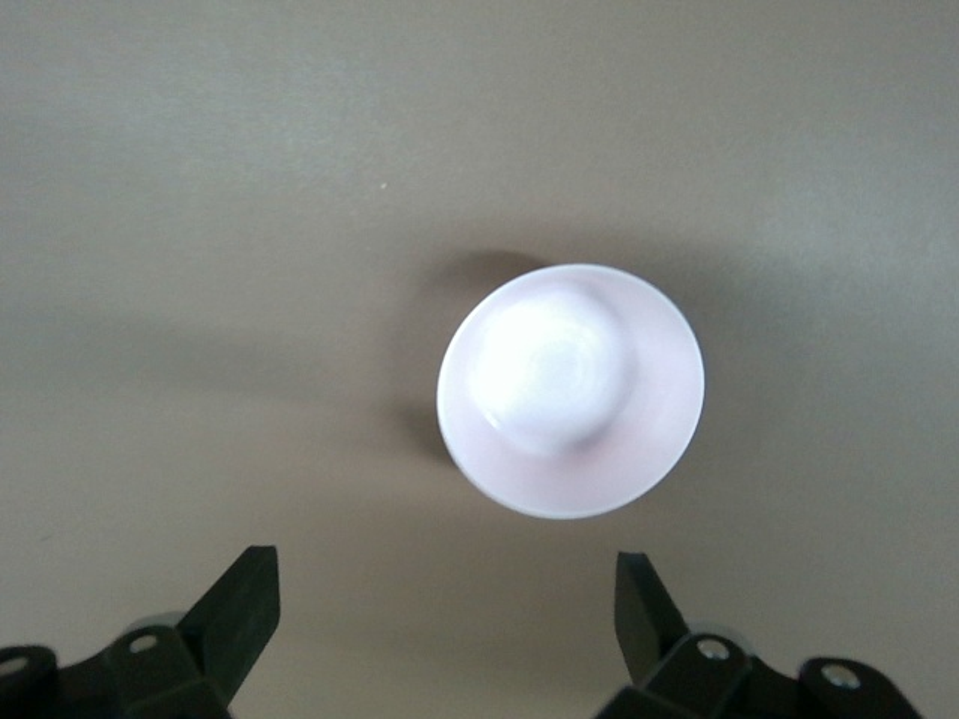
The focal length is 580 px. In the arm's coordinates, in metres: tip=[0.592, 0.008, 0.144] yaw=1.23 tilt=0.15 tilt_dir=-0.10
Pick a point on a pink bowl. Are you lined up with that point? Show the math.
Pink bowl: pixel (570, 390)
Where the gripper would land: (453, 437)
Gap right in the image ≈ 0.060 m
Gap up in the image ≈ 0.016 m
Image right, in the arm's axes = (cos(yaw), sin(yaw)) = (cos(1.23), sin(1.23)) = (0.334, 0.942)
Image up, in the arm's axes = (-sin(yaw), cos(yaw)) = (-0.942, 0.334)
Move = gap right × image right + gap up × image up = 0.060 × (0.334, 0.942) + 0.016 × (-0.942, 0.334) = (0.005, 0.062) m
New position = tip + move = (0.592, 0.008) + (0.005, 0.062) = (0.597, 0.070) m
Distance to move = √(0.005² + 0.062²) = 0.062 m
Lined up (within 0.02 m)? 0.062 ≥ 0.02, so no
